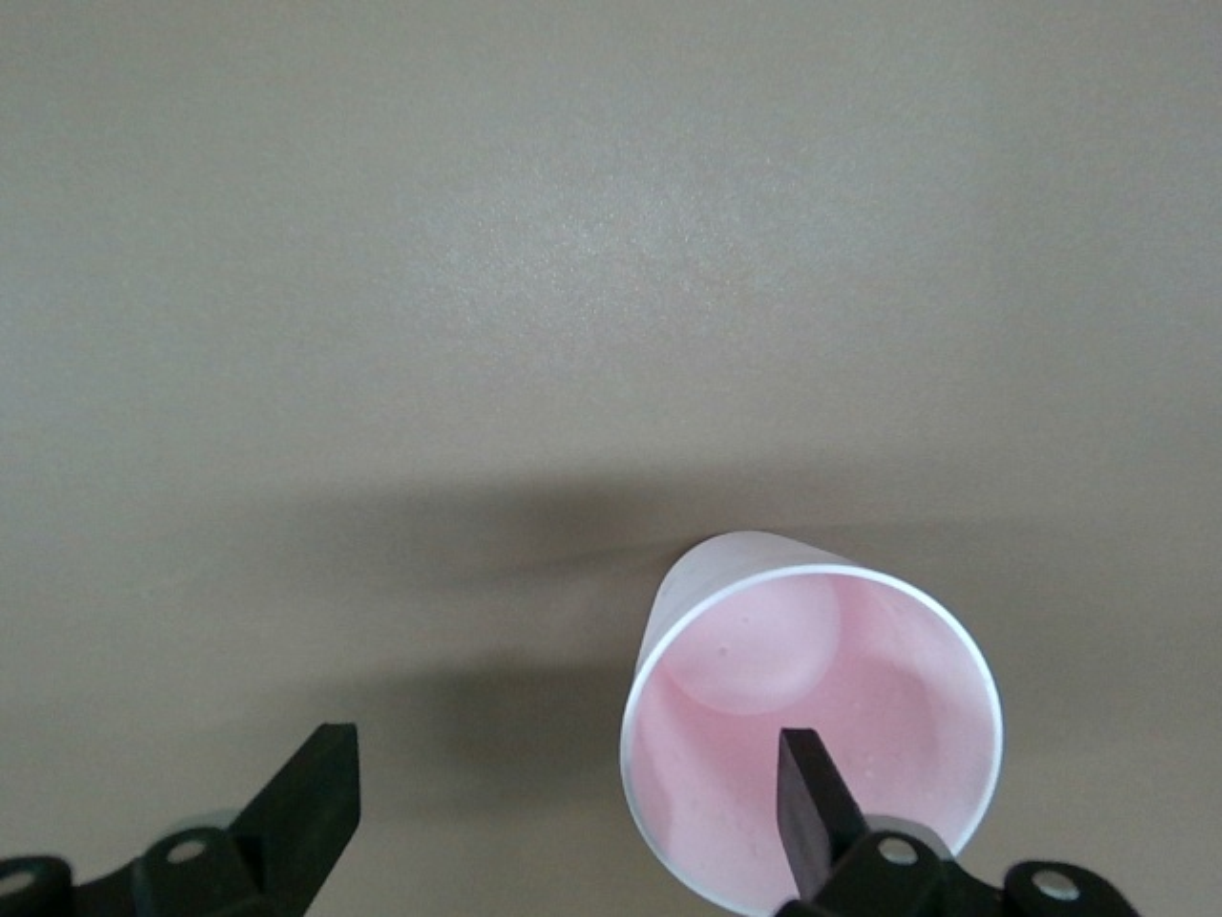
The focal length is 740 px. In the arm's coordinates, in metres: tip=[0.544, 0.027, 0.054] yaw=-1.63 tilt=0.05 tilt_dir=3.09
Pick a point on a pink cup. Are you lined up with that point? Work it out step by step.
Pink cup: at (774, 635)
Going straight down, the gripper lands at: (583, 641)
Error right in the image ~ 0.058 m
Error up in the image ~ 0.002 m
Image right, in the arm's axes = (cos(yaw), sin(yaw)) = (cos(-1.63), sin(-1.63)) = (-0.059, -0.998)
Image up, in the arm's axes = (-sin(yaw), cos(yaw)) = (0.998, -0.059)
Move = error right * image right + error up * image up = 0.058 * (-0.059, -0.998) + 0.002 * (0.998, -0.059) = (-0.001, -0.058) m
Goal = tip + move = (0.544, 0.027) + (-0.001, -0.058) = (0.543, -0.031) m
Distance to move = sqrt((-0.001)**2 + (-0.058)**2) = 0.058 m
Lined up (within 0.02 m)? 0.058 >= 0.02, so no
